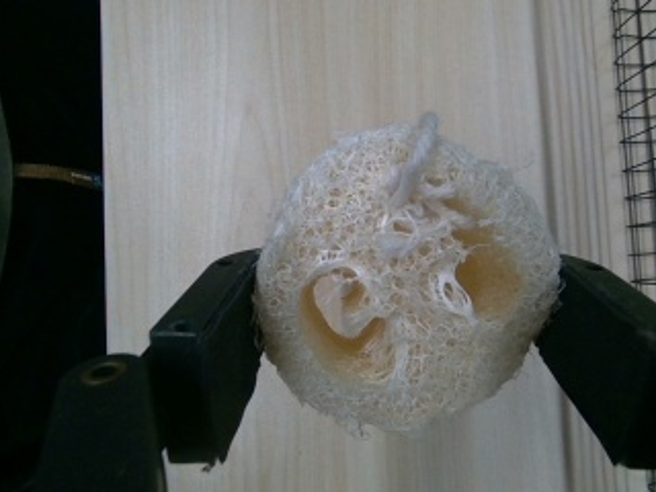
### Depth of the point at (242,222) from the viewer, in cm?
21.0 cm

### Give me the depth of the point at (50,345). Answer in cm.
30.5 cm

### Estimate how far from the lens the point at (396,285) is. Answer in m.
0.071 m

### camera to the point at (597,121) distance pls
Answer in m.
0.205 m

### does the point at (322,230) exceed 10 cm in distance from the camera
nope

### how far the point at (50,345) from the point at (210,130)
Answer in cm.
19.8 cm

